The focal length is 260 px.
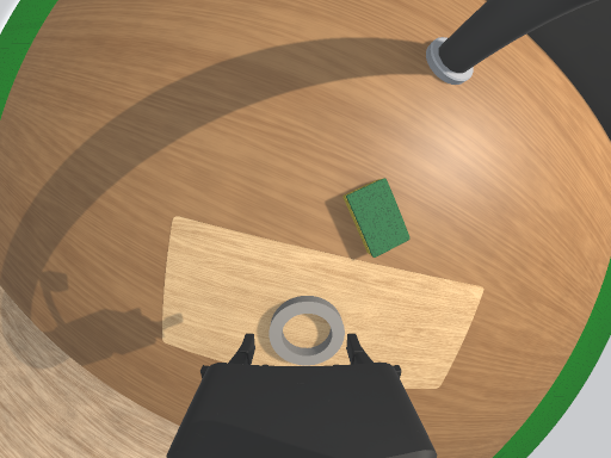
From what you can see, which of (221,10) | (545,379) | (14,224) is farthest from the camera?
(545,379)

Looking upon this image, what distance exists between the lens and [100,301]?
1.242 ft

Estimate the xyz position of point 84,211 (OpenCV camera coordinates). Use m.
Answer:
(-0.408, -0.032, 0.358)

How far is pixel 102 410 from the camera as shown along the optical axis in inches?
16.21

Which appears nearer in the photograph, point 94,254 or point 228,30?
point 228,30

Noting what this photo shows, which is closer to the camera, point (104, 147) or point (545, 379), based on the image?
point (104, 147)

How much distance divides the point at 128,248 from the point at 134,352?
213 mm

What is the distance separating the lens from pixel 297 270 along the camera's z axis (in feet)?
1.245

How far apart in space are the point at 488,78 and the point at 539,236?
339 mm

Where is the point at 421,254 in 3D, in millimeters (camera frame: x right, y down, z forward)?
(185, 41, 385)

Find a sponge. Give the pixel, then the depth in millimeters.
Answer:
[377, 217], 343 millimeters

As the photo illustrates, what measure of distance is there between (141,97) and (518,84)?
0.723 meters

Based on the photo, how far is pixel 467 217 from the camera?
1.247 feet

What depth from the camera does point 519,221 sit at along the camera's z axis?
0.385m

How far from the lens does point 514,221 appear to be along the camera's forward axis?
38.4 centimetres

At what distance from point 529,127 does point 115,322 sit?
2.981 ft

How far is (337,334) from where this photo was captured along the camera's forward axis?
0.369 metres

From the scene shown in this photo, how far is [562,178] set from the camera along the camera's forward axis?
14.88 inches
